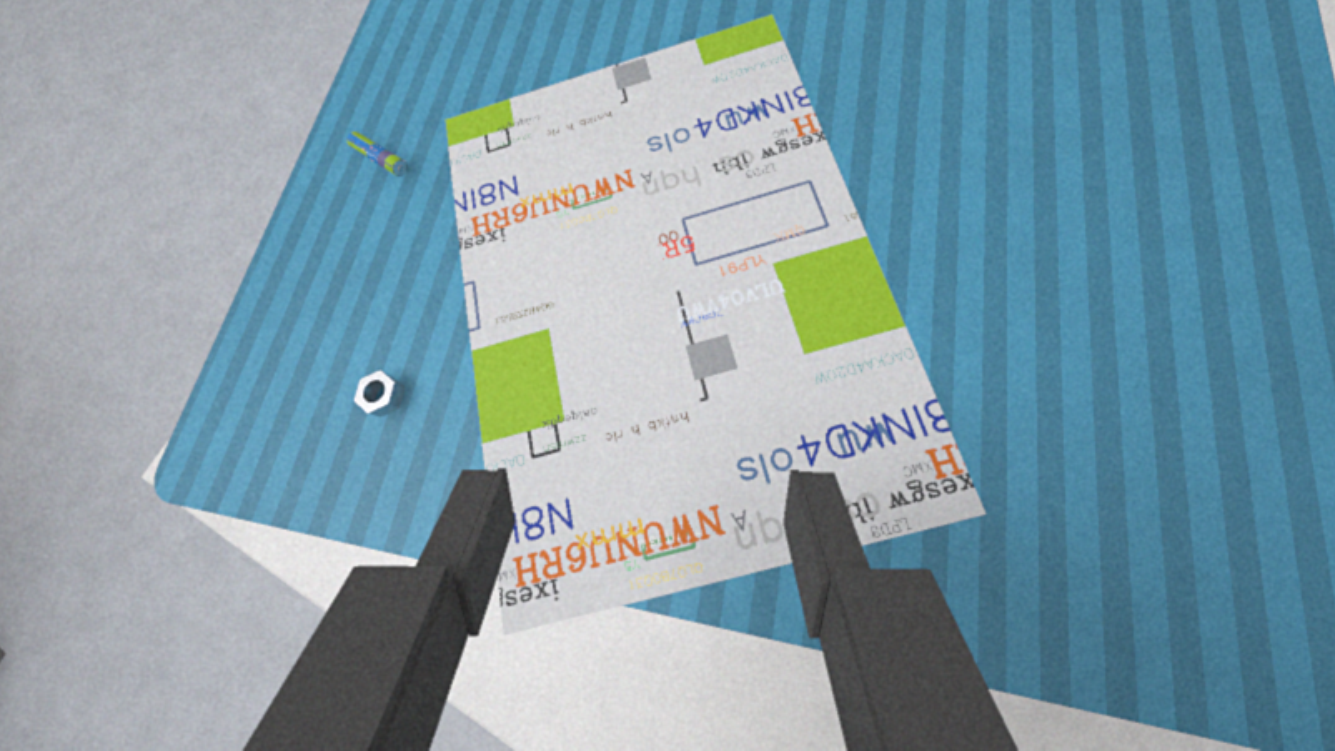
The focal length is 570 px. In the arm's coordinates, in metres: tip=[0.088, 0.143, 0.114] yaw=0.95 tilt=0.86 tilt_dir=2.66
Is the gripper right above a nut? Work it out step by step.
Nut: pixel (373, 388)
Where the gripper would land if it went straight down: (696, 518)
Gap right in the image ≈ -0.167 m
Gap up in the image ≈ 0.065 m
Image right, in the arm's axes = (cos(yaw), sin(yaw)) = (cos(0.95), sin(0.95)) = (0.582, 0.813)
Image up, in the arm's axes = (-sin(yaw), cos(yaw)) = (-0.813, 0.582)
Move = gap right · image right + gap up · image up = -0.167 · (0.582, 0.813) + 0.065 · (-0.813, 0.582) = (-0.150, -0.098) m
Target = tip + move = (0.088, 0.143) + (-0.150, -0.098) = (-0.062, 0.045) m
Distance to move = √((-0.150)² + (-0.098)²) = 0.179 m
Lined up (within 0.02 m)? 0.179 ≥ 0.02, so no
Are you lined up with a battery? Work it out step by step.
Battery: pixel (377, 154)
Where the gripper would land if it went straight down: (696, 518)
Gap right in the image ≈ -0.190 m
Gap up in the image ≈ 0.211 m
Image right, in the arm's axes = (cos(yaw), sin(yaw)) = (cos(0.95), sin(0.95)) = (0.582, 0.813)
Image up, in the arm's axes = (-sin(yaw), cos(yaw)) = (-0.813, 0.582)
Move = gap right · image right + gap up · image up = -0.190 · (0.582, 0.813) + 0.211 · (-0.813, 0.582) = (-0.282, -0.032) m
Target = tip + move = (0.088, 0.143) + (-0.282, -0.032) = (-0.194, 0.111) m
Distance to move = √((-0.282)² + (-0.032)²) = 0.284 m
Lined up (within 0.02 m)? 0.284 ≥ 0.02, so no
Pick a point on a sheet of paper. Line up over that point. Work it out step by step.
Sheet of paper: pixel (681, 330)
Where the gripper would land if it went straight down: (696, 518)
Gap right in the image ≈ -0.007 m
Gap up in the image ≈ 0.090 m
Image right, in the arm's axes = (cos(yaw), sin(yaw)) = (cos(0.95), sin(0.95)) = (0.582, 0.813)
Image up, in the arm's axes = (-sin(yaw), cos(yaw)) = (-0.813, 0.582)
Move = gap right · image right + gap up · image up = -0.007 · (0.582, 0.813) + 0.090 · (-0.813, 0.582) = (-0.077, 0.047) m
Target = tip + move = (0.088, 0.143) + (-0.077, 0.047) = (0.011, 0.190) m
Distance to move = √((-0.077)² + 0.047²) = 0.090 m
Lined up to begin with (within 0.02 m)? 0.090 ≥ 0.02, so no
